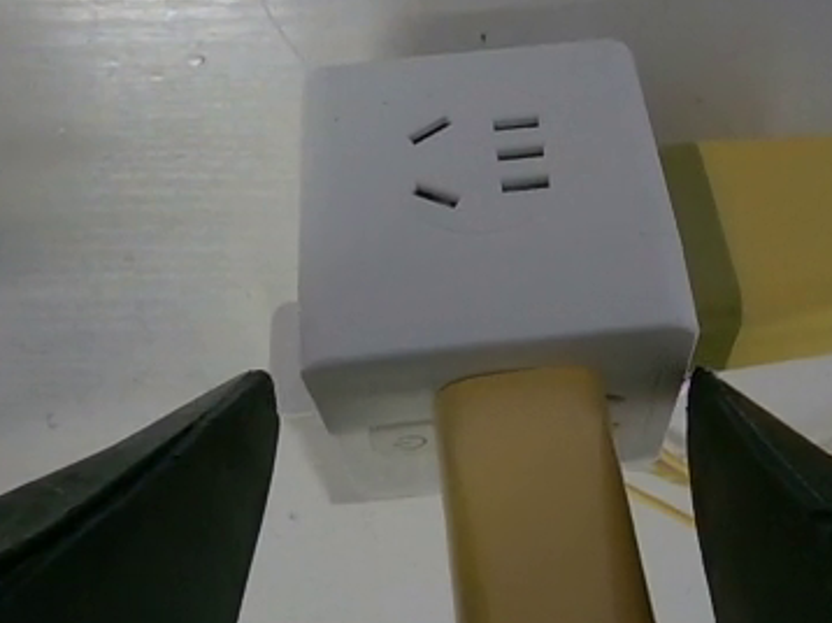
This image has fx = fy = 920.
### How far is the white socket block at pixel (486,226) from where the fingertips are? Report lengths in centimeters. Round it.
3

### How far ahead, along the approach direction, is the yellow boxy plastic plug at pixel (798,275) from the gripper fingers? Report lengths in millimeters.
25

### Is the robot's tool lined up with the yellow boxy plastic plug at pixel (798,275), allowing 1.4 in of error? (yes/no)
No

